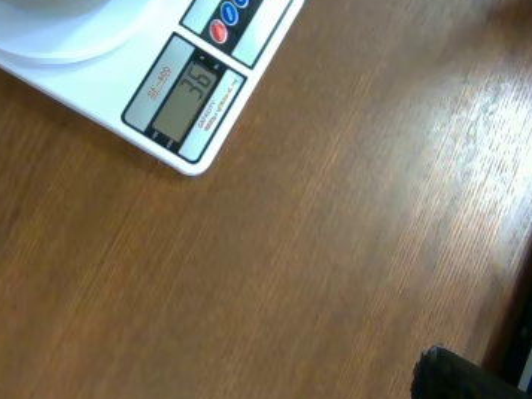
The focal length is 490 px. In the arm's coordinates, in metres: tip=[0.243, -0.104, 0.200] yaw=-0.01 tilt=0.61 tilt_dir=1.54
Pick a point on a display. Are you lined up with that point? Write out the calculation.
Display: pixel (192, 87)
Going straight down, the gripper lands at: (188, 305)
Offset right in the image ~ 0.001 m
Offset up in the image ~ 0.136 m
Image right, in the arm's axes = (cos(yaw), sin(yaw)) = (cos(-0.01), sin(-0.01)) = (1.000, -0.010)
Image up, in the arm's axes = (-sin(yaw), cos(yaw)) = (0.010, 1.000)
Move = offset right * image right + offset up * image up = 0.001 * (1.000, -0.010) + 0.136 * (0.010, 1.000) = (0.002, 0.136) m
Target = tip + move = (0.243, -0.104) + (0.002, 0.136) = (0.245, 0.032) m
Distance to move = sqrt(0.002**2 + 0.136**2) = 0.136 m
Lined up (within 0.02 m)? 0.136 >= 0.02, so no
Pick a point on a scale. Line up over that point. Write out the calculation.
Scale: pixel (151, 57)
Going straight down, the gripper lands at: (188, 305)
Offset right in the image ~ -0.026 m
Offset up in the image ~ 0.154 m
Image right, in the arm's axes = (cos(yaw), sin(yaw)) = (cos(-0.01), sin(-0.01)) = (1.000, -0.010)
Image up, in the arm's axes = (-sin(yaw), cos(yaw)) = (0.010, 1.000)
Move = offset right * image right + offset up * image up = -0.026 * (1.000, -0.010) + 0.154 * (0.010, 1.000) = (-0.024, 0.154) m
Target = tip + move = (0.243, -0.104) + (-0.024, 0.154) = (0.219, 0.050) m
Distance to move = sqrt((-0.024)**2 + 0.154**2) = 0.156 m
Lined up already (within 0.02 m)? 0.156 >= 0.02, so no
